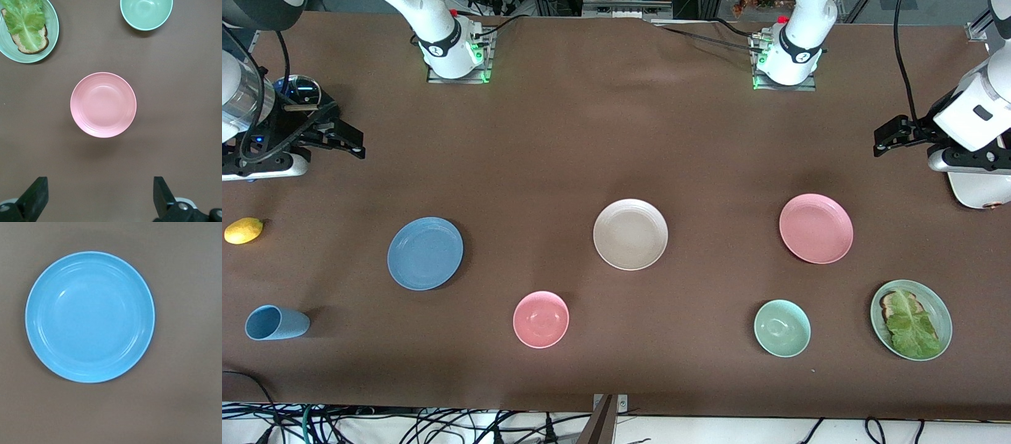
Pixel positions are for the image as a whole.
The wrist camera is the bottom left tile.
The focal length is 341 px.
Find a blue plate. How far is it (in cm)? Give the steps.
Location: (89, 317)
Endpoints: (89, 251), (89, 382)
Span in the image = 382 - 251 = 131 px
True span ~ 20.3 cm
Depth = focal length * true span / span in the image = 341 * 20.3 / 131 = 52.8 cm
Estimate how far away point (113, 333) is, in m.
0.545
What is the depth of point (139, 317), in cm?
53.5
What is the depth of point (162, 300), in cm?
53.8
